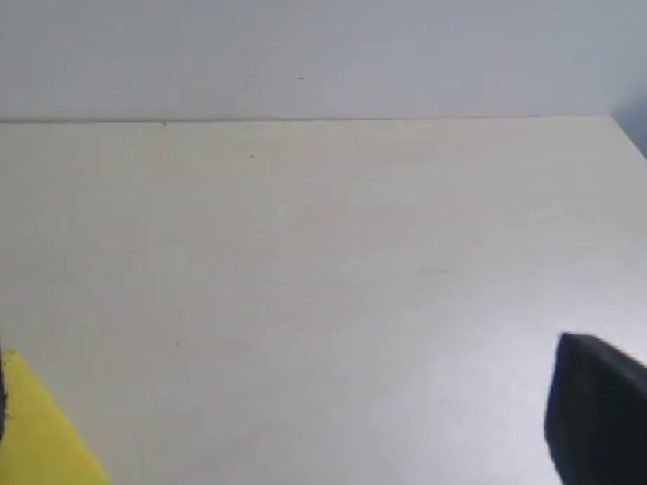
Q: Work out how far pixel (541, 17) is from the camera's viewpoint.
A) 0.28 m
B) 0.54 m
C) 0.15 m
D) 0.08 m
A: B
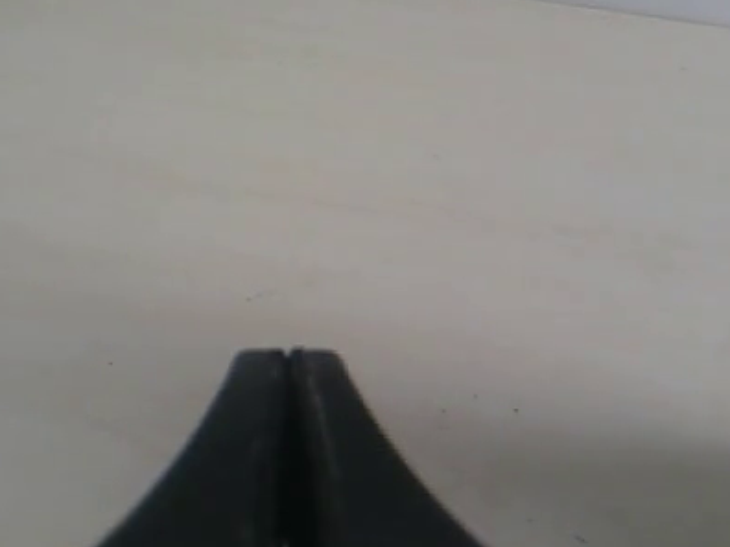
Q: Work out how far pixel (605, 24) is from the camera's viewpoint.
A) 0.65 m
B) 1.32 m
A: A
